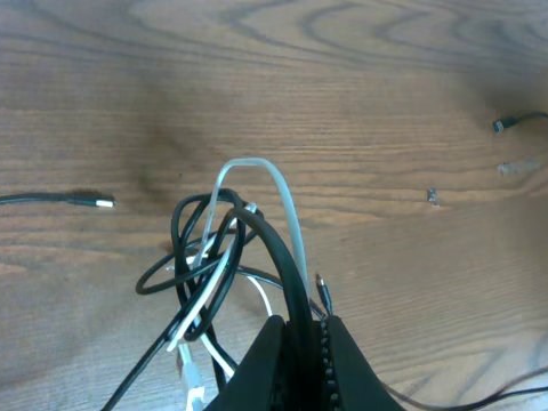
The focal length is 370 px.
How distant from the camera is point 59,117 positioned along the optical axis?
0.347 metres

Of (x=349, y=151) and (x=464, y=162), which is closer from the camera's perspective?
(x=349, y=151)

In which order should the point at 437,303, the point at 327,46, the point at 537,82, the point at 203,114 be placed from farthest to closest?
the point at 537,82, the point at 327,46, the point at 437,303, the point at 203,114

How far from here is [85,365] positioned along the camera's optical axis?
1.021 ft

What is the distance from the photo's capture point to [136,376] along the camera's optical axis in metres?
0.317

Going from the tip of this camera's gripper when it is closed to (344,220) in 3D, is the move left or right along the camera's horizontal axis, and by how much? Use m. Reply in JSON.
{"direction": "right", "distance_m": 0.071}

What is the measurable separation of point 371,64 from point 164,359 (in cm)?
40.4

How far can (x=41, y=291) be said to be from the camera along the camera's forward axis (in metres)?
0.314

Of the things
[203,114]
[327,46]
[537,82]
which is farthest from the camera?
[537,82]

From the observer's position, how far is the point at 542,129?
1.750 ft

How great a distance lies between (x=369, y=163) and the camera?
43.0 cm

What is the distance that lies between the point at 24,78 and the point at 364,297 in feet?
1.263

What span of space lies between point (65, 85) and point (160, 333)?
242 millimetres

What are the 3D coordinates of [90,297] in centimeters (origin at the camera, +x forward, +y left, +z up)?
(32.3, 15.3, -7.7)

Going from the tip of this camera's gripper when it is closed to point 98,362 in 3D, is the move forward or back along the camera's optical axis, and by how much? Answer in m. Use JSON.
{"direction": "forward", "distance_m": 0.219}

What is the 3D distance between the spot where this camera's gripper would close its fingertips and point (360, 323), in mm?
314

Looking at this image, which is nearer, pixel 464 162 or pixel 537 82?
pixel 464 162

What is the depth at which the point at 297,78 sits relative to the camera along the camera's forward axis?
42.7 cm

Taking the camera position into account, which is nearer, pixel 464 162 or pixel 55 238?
pixel 55 238

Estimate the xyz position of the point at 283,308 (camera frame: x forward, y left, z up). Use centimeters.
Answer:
(36.6, -1.0, -10.2)

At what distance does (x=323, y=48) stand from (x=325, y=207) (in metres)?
0.198

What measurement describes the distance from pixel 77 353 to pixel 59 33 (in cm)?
28.9

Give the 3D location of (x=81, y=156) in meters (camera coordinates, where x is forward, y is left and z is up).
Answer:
(0.345, 0.171, 0.043)

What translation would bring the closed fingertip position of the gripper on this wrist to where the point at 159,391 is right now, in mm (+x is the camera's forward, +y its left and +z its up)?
(226, 104, -123)

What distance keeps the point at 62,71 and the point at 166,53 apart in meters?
0.096

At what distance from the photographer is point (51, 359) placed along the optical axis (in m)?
0.306

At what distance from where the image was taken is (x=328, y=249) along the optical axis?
1.287 feet
